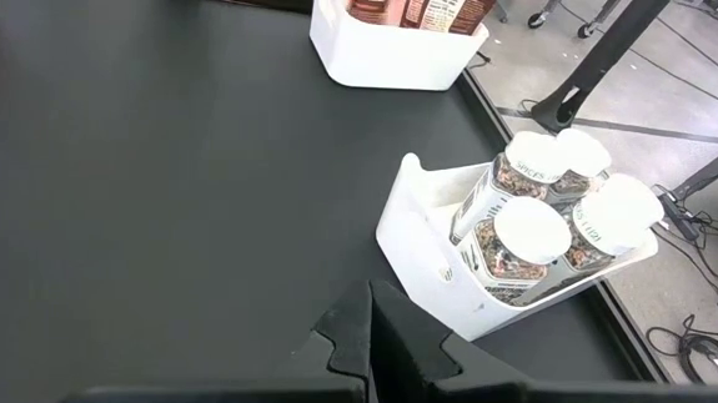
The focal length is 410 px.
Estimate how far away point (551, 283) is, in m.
0.298
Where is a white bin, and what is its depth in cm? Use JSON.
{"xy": [385, 56], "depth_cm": 46.6}
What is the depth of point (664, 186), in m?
2.078
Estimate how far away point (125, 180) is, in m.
0.321
